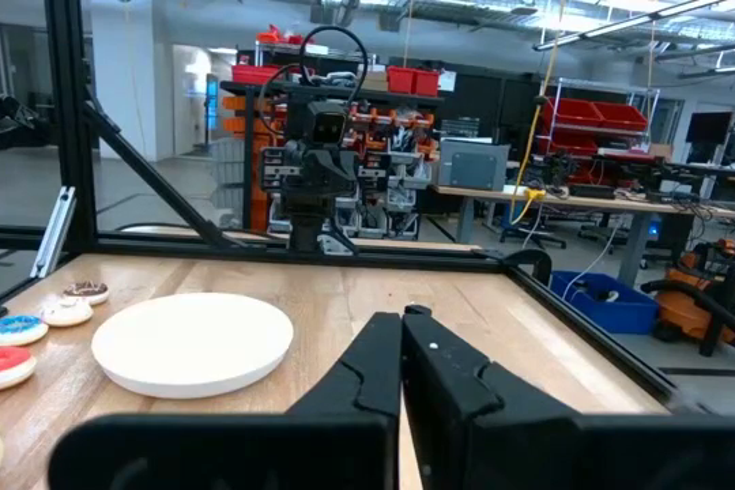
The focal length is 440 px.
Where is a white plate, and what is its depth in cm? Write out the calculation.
Location: (188, 346)
Endpoints: (91, 345), (289, 345)
Size in the image = 289 - 91 = 198 px
True size ~ 18.1 cm
Depth = focal length * true size / size in the image = 440 * 18.1 / 198 = 40.2 cm
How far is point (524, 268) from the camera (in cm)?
75.7
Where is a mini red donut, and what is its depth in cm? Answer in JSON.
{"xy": [2, 366], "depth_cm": 37.0}
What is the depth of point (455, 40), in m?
4.40
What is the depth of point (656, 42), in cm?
433.5
